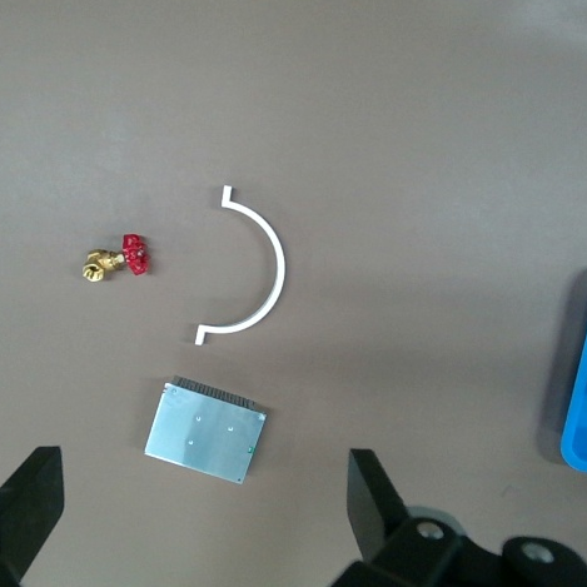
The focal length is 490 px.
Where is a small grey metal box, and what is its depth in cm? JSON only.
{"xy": [208, 427], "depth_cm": 60.3}
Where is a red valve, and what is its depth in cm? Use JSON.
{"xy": [135, 252], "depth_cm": 57.1}
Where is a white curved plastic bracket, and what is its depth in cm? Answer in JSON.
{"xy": [227, 202], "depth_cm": 58.4}
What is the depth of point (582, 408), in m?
0.625
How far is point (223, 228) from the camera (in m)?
0.607
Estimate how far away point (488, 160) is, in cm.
59.0
